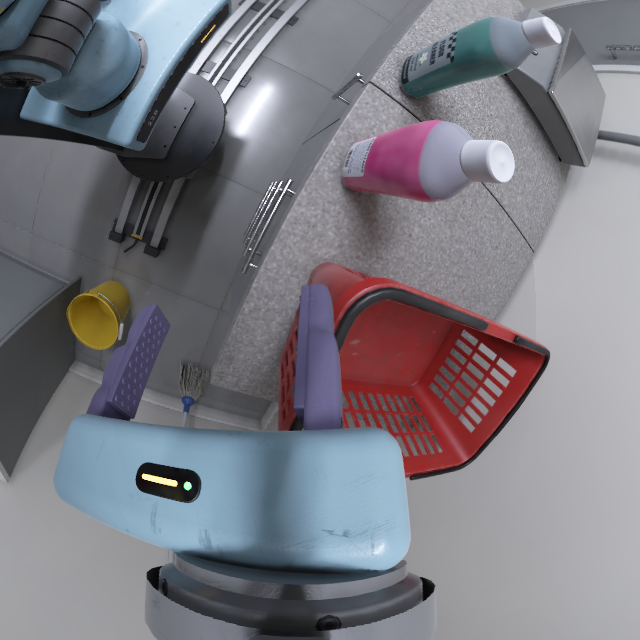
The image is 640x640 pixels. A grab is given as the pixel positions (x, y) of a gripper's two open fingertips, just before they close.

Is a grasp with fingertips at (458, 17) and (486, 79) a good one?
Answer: No

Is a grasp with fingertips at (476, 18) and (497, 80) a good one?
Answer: Yes

